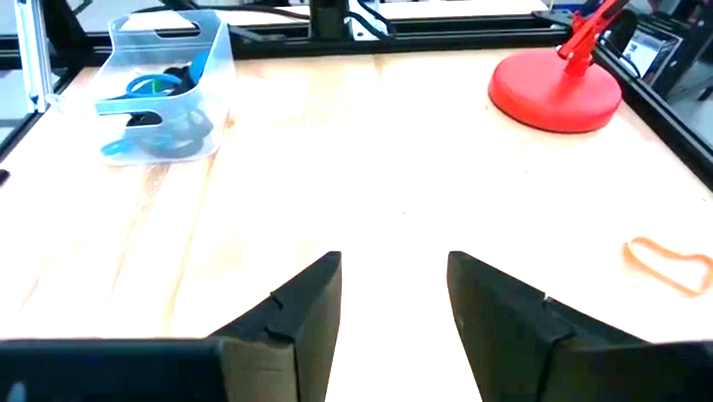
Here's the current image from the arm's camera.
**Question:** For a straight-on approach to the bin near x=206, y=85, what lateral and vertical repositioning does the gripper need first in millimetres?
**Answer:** Left 162 mm / up 40 mm.

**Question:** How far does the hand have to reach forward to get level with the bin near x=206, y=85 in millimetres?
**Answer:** ~277 mm.

